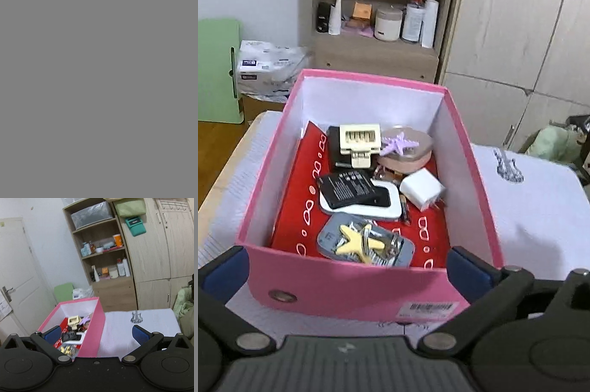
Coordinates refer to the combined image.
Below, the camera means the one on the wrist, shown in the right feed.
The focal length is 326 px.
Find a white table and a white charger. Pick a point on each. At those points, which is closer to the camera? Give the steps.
White table: pixel (542, 210), depth ≈ 42.9 cm
White charger: pixel (421, 189), depth ≈ 38.8 cm
Compare the depths: 38.8 < 42.9
Answer: white charger
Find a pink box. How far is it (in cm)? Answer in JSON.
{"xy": [320, 287], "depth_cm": 24.8}
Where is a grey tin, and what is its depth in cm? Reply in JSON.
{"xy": [328, 237], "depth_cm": 32.9}
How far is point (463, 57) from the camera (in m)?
1.035
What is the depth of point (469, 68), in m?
1.060
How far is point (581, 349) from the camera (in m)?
0.046
